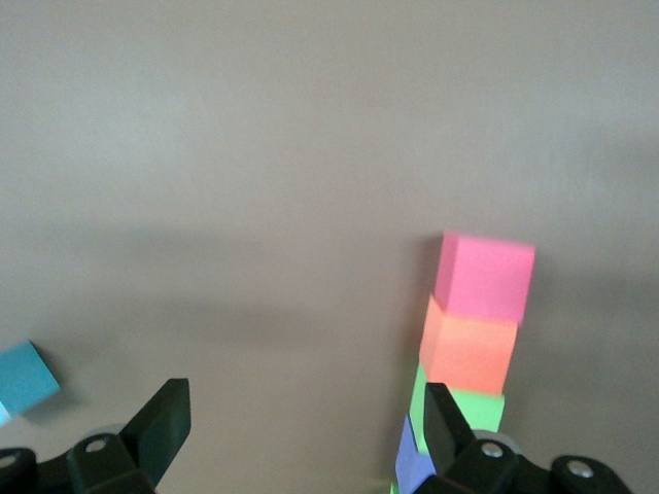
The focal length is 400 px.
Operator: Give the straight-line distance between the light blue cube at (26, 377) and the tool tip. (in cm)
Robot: 36.7 cm
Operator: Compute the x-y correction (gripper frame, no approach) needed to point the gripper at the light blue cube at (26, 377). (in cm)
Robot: 28.8 cm left, 7.9 cm down
